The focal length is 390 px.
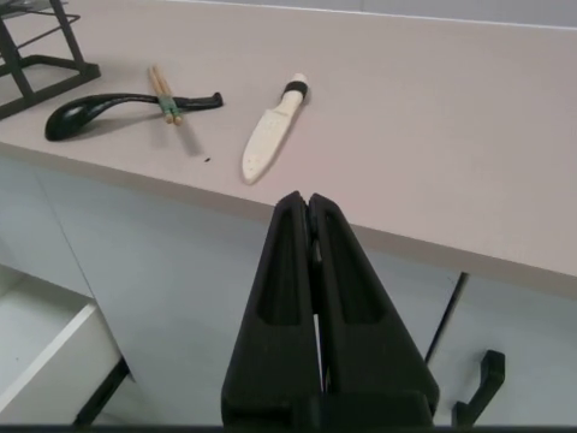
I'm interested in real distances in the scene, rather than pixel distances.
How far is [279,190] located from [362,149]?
0.078m

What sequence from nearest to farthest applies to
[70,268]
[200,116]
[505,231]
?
[505,231] < [200,116] < [70,268]

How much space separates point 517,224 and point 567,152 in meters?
0.107

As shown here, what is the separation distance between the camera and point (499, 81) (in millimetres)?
414

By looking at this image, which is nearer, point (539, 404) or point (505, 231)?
point (505, 231)

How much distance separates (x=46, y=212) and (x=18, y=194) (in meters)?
0.033

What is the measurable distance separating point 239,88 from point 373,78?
0.454 ft

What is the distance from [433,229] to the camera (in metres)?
0.254

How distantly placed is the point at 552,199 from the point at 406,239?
4.44 inches

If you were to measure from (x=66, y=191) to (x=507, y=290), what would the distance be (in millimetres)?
372

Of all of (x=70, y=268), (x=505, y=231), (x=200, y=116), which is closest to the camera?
(x=505, y=231)

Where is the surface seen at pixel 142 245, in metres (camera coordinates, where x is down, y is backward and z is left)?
(0.028, -0.364, 0.138)

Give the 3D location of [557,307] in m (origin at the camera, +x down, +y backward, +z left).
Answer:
(0.063, -0.272, -0.185)

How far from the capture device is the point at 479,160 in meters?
0.299

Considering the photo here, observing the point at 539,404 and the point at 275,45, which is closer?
the point at 539,404

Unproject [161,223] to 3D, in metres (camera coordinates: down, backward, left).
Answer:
(0.006, -0.331, 0.108)

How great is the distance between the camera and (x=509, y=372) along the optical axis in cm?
33.6

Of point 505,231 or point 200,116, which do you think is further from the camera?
point 200,116

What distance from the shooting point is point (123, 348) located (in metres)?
0.569

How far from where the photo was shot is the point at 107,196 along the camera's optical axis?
13.09 inches

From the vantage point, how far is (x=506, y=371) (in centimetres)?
33.6

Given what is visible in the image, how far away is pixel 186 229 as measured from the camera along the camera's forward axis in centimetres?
32.4

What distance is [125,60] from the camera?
44.2cm
